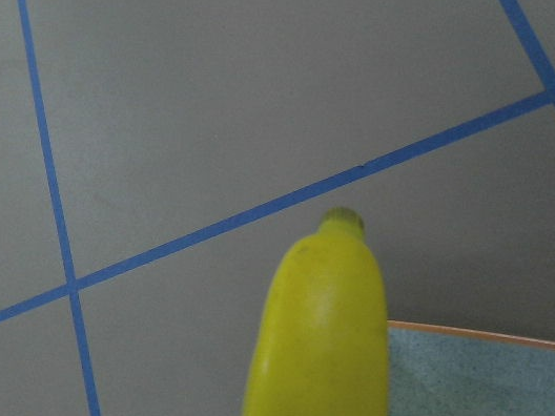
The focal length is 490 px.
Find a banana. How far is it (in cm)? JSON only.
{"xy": [315, 398], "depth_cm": 11.1}
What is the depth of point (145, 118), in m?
0.437
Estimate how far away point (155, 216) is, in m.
0.416
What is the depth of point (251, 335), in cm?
36.9
